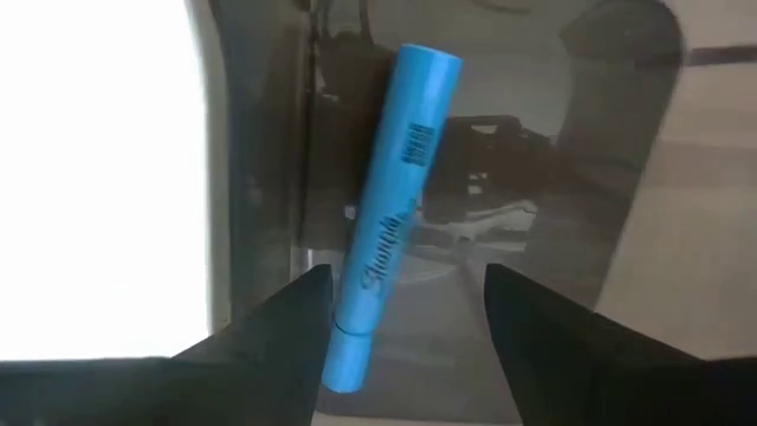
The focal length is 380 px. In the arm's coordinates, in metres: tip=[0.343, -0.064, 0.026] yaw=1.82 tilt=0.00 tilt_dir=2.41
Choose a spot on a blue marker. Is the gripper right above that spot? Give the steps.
Blue marker: pixel (385, 202)
Spot straight below the gripper: (403, 233)
Error right in the image: about -0.008 m
Error up in the image: about 0.021 m
Image right, in the arm's axes = (cos(yaw), sin(yaw)) = (cos(1.82), sin(1.82)) = (-0.247, 0.969)
Image up, in the arm's axes = (-sin(yaw), cos(yaw)) = (-0.969, -0.247)
Move = error right * image right + error up * image up = -0.008 * (-0.247, 0.969) + 0.021 * (-0.969, -0.247) = (-0.018, -0.013) m
New position = tip + move = (0.343, -0.064) + (-0.018, -0.013) = (0.325, -0.077) m
Distance to move = sqrt((-0.018)^2 + (-0.013)^2) = 0.022 m
Lined up (within 0.02 m)? 0.022 >= 0.02, so no
